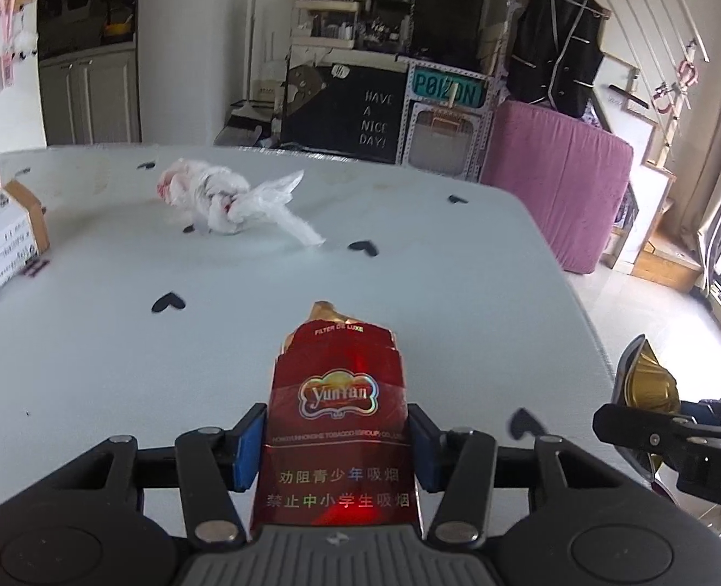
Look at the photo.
How far into the scene is point (418,153), counting from the camera (feet)?
6.2 feet
Find a desk. Give the pixel, then the depth in feet. Don't guess: give "missing" if it isn't shown.
(392,259), 1.2 feet
Estimate the camera's range to point (419,72). Use feet.
5.4 feet
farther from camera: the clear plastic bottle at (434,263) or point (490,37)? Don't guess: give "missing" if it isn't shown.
missing
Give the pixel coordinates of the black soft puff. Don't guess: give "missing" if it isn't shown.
missing
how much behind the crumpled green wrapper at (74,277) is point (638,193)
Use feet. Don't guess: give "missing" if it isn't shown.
missing
